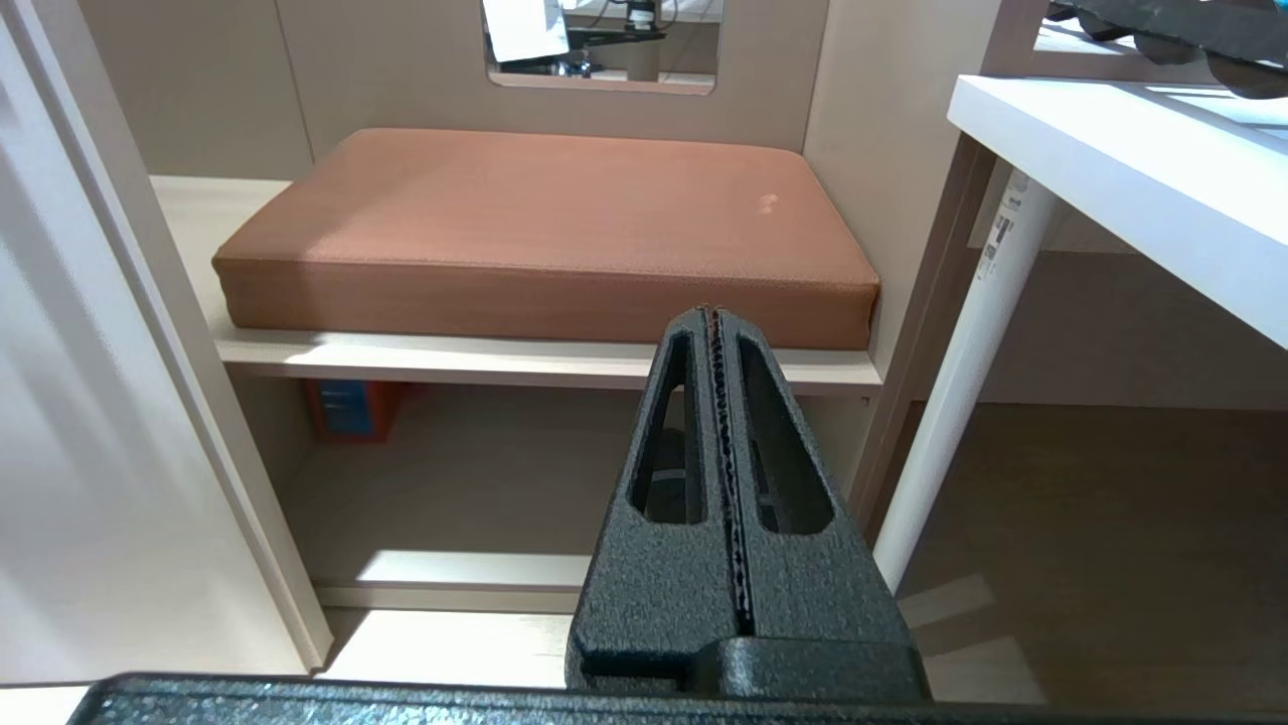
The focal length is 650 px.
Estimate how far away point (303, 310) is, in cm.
68.2
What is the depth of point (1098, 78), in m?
0.50
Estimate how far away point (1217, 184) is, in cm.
30.4
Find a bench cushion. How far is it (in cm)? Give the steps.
Location: (547, 228)
Edges: (244, 225), (860, 248)
Size in the image = sqrt((860 - 244)**2 + (248 - 225)**2) = 616 px
Actual size ~ 67.5 cm
Distance = focal length * actual size / size in the image = 650 * 67.5 / 616 = 71.2 cm
